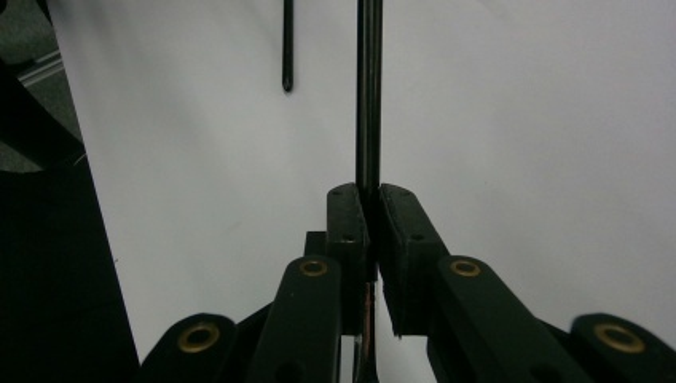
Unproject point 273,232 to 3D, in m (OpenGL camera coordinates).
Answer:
(-0.035, -0.023, -0.192)

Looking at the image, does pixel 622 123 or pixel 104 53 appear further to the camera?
pixel 104 53

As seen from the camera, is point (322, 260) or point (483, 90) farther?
point (483, 90)

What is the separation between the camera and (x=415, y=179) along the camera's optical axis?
0.194m

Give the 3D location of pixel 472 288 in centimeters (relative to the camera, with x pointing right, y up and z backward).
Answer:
(2.5, -1.8, -6.3)

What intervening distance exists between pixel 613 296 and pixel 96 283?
29.0 cm

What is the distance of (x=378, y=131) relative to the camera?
0.086 meters

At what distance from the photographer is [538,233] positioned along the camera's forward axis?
0.177 m

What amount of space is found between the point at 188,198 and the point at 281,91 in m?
0.088

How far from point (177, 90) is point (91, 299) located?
0.476 ft

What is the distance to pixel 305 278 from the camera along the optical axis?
0.218 feet

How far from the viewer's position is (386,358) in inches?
6.46

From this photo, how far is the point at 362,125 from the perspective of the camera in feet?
0.281

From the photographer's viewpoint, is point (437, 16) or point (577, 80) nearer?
point (577, 80)

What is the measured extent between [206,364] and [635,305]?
0.195 meters

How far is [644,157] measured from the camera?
184mm

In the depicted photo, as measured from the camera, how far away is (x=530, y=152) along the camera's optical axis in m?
0.192
